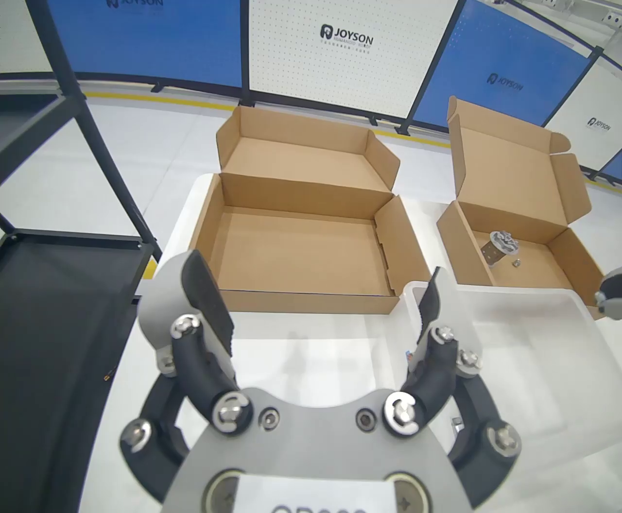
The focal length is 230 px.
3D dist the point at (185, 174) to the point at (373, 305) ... 56.2 inches
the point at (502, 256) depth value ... 16.9 inches
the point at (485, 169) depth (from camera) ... 19.4 inches
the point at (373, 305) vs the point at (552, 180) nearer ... The point at (373, 305)
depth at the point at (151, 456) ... 2.5 inches
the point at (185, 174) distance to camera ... 52.9 inches
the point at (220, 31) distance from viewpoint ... 58.4 inches
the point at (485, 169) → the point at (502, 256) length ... 7.9 inches
